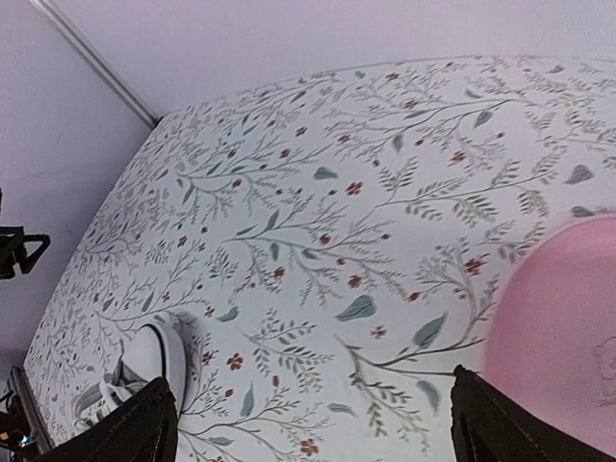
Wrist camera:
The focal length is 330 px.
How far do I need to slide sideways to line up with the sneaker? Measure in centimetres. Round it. About 15 cm to the left, I think.
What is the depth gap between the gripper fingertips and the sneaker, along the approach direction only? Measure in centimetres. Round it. It's 13 cm.
